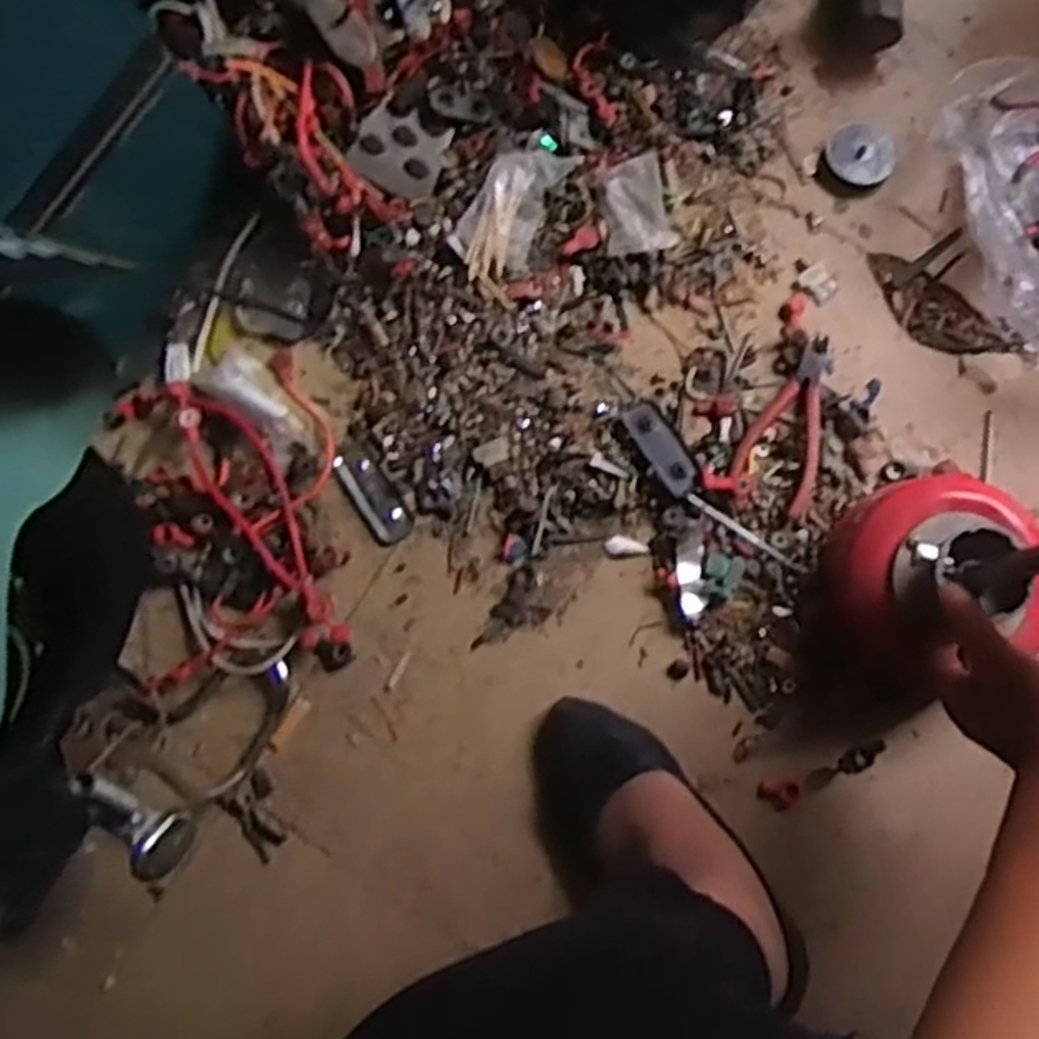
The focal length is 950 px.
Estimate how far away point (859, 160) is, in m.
0.780
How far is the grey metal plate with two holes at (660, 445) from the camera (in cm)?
72.5
